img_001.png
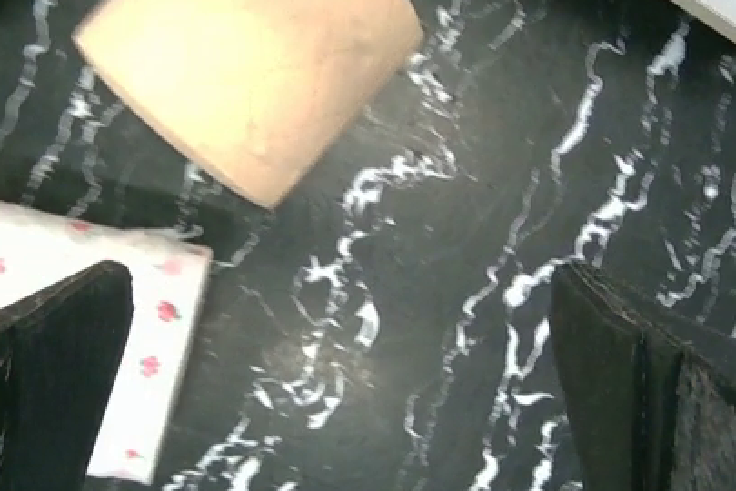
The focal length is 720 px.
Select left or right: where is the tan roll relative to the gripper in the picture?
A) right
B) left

B

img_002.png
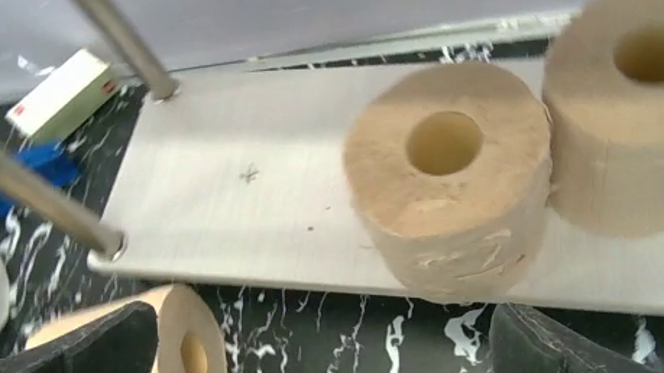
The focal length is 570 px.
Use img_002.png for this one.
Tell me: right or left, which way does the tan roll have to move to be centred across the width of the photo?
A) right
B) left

B

